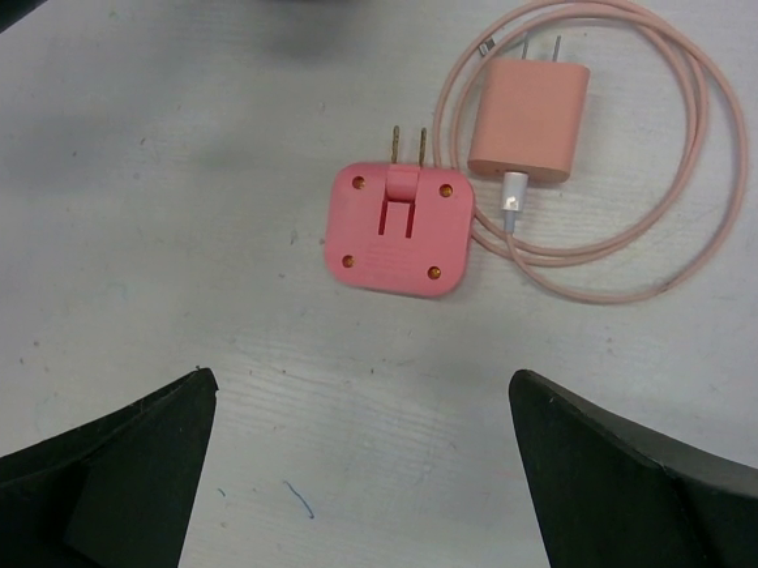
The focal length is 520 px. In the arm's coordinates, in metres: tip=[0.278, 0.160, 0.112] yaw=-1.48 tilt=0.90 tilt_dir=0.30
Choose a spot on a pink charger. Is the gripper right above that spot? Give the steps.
Pink charger: pixel (538, 120)
Where the gripper would land: (415, 357)
Gap right in the picture ~ 0.054 m
Gap up in the picture ~ 0.097 m
Picture right, in the arm's axes = (cos(yaw), sin(yaw)) = (cos(-1.48), sin(-1.48)) = (0.091, -0.996)
Picture up, in the arm's axes = (-sin(yaw), cos(yaw)) = (0.996, 0.091)
Move = gap right * picture right + gap up * picture up = 0.054 * (0.091, -0.996) + 0.097 * (0.996, 0.091) = (0.102, -0.045) m
New position = tip + move = (0.278, 0.160) + (0.102, -0.045) = (0.380, 0.115) m
Length of the move = sqrt(0.102**2 + (-0.045)**2) = 0.111 m
Lined up (within 0.02 m)? 0.111 >= 0.02, so no
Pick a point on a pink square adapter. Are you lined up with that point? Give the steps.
Pink square adapter: pixel (402, 229)
Where the gripper would land: (415, 357)
Gap right in the picture ~ -0.003 m
Gap up in the picture ~ 0.058 m
Picture right, in the arm's axes = (cos(yaw), sin(yaw)) = (cos(-1.48), sin(-1.48)) = (0.091, -0.996)
Picture up, in the arm's axes = (-sin(yaw), cos(yaw)) = (0.996, 0.091)
Move = gap right * picture right + gap up * picture up = -0.003 * (0.091, -0.996) + 0.058 * (0.996, 0.091) = (0.057, 0.008) m
New position = tip + move = (0.278, 0.160) + (0.057, 0.008) = (0.335, 0.168) m
Length of the move = sqrt(0.057**2 + 0.008**2) = 0.058 m
Lined up (within 0.02 m)? 0.058 >= 0.02, so no
